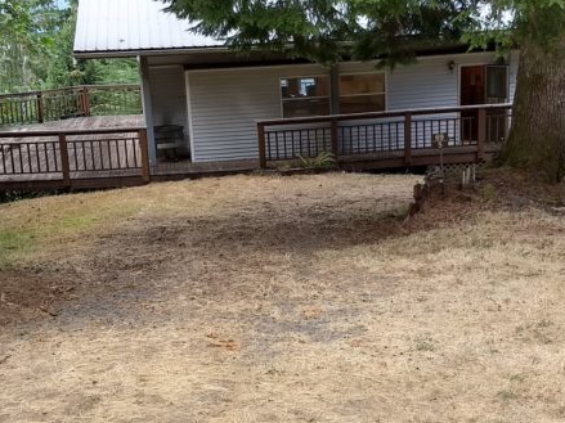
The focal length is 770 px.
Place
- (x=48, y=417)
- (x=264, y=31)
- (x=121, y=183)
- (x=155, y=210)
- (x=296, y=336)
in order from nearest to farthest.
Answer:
(x=48, y=417) < (x=296, y=336) < (x=264, y=31) < (x=155, y=210) < (x=121, y=183)

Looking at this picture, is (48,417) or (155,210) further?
(155,210)

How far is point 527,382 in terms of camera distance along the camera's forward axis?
407 cm

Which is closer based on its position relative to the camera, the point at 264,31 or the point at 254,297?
the point at 254,297

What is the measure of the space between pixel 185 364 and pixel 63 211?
24.1 feet

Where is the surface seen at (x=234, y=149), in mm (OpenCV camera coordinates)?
(-995, -1298, 16142)

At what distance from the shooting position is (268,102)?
632 inches

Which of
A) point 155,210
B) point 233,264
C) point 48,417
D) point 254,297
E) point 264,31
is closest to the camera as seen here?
point 48,417

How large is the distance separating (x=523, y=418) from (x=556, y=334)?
1.26 meters

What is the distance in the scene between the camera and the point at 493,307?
5.37 meters

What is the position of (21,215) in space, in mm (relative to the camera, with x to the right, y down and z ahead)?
(-3834, 54, 11370)

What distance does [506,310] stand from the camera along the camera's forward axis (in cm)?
529

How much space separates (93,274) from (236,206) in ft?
13.6

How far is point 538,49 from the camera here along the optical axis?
737cm

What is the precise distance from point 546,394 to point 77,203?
30.5ft

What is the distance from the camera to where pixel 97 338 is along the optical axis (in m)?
5.07

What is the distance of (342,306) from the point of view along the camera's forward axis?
223 inches

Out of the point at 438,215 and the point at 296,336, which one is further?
the point at 438,215

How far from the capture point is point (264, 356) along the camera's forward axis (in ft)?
15.2

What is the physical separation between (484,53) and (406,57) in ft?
22.0

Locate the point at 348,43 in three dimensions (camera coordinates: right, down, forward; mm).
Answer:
(942, -2416, 10976)

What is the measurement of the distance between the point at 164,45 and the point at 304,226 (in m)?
6.33

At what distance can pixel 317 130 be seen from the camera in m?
15.1
